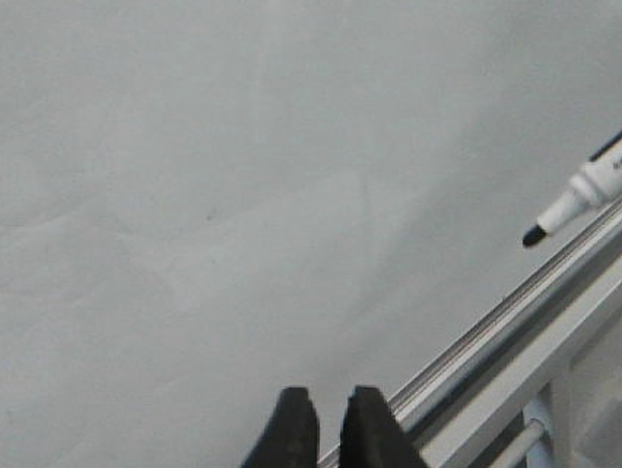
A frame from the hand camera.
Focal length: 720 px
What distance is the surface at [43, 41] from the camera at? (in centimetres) Maybe 16.1 centimetres.
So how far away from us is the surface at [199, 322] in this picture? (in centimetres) It's roughly 21.6 centimetres from the lens.
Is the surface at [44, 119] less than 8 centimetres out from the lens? no
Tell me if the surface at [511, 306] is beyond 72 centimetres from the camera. no
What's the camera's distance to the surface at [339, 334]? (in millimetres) Approximately 264 millimetres.
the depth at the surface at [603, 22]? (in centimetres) Somewhere near 32.9 centimetres.
